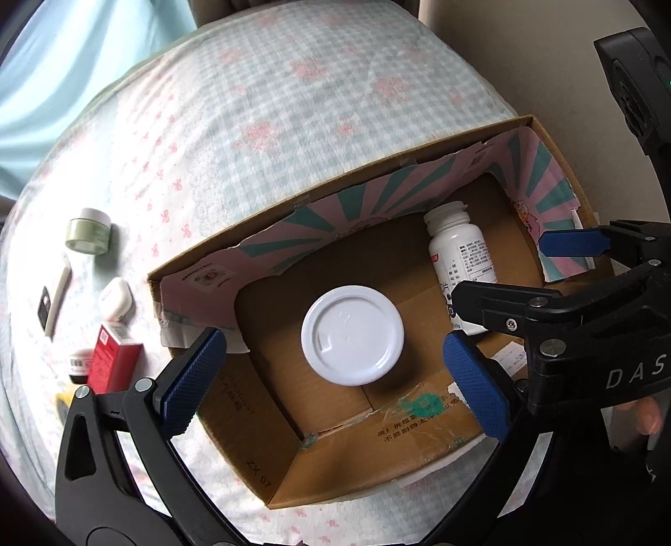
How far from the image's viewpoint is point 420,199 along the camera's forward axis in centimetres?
19.8

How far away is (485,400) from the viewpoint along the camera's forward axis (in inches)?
2.75

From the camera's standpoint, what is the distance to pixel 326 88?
0.880ft

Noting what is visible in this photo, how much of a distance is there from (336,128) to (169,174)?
20.6 cm

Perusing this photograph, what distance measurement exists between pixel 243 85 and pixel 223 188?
163 mm

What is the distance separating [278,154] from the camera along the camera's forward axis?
0.25m

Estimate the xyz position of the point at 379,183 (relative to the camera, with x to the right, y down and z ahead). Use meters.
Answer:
(0.027, -0.045, 0.154)

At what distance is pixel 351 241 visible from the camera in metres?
0.23

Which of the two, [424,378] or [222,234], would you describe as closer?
[222,234]

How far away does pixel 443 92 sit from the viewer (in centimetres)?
26.7

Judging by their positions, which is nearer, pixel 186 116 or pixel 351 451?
pixel 351 451

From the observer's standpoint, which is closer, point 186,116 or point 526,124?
point 526,124

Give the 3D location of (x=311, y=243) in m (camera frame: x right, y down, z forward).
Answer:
(-0.019, -0.010, 0.199)

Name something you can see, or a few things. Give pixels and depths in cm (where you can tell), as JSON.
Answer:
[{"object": "white lid", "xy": [352, 335], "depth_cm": 16.5}, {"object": "white pill bottle", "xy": [461, 260], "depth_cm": 17.9}, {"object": "red carton", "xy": [112, 361]}, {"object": "open cardboard box", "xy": [377, 466], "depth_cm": 11.7}, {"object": "small dark bottle", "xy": [80, 365]}, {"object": "green cream jar", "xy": [89, 231]}]

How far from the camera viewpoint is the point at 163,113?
277mm

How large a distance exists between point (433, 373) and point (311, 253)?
0.16 meters

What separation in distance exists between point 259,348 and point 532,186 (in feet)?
0.95

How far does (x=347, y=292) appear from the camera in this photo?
0.555ft
